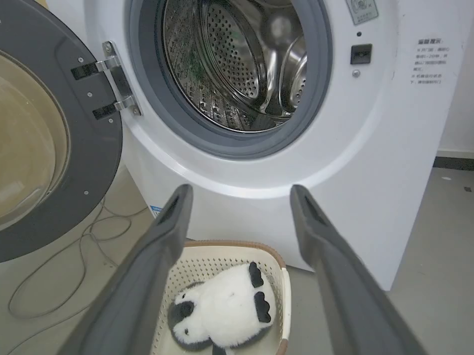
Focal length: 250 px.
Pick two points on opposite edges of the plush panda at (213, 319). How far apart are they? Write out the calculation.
Physical size ≈ 21.0 cm
Edge pixels: (173, 337), (273, 295)
Apparent size = sqrt((273 - 173)^2 + (337 - 295)^2) = 108 px
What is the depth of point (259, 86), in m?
0.76
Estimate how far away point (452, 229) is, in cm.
61.1
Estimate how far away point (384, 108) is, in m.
0.30
